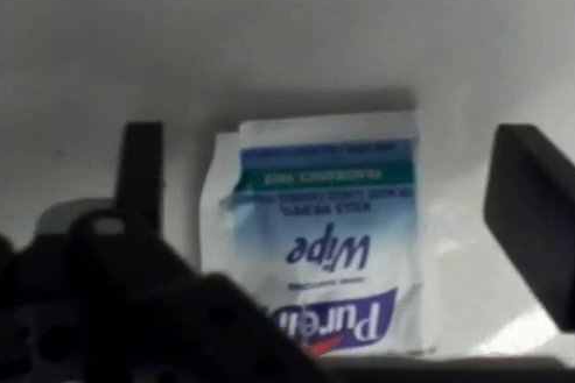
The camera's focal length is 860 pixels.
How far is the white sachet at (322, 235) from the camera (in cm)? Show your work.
Physical size ≈ 4.4 cm
Edge pixels: (201, 239), (419, 232)
Size in the image = √((419 − 201)² + (239 − 232)²) = 218 px
Distance from the camera = focal length × physical size ÷ size in the image = 860 × 4.4 ÷ 218 = 17.4 cm
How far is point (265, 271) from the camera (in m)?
0.170
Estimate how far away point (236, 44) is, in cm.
17.6
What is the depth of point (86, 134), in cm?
17.5
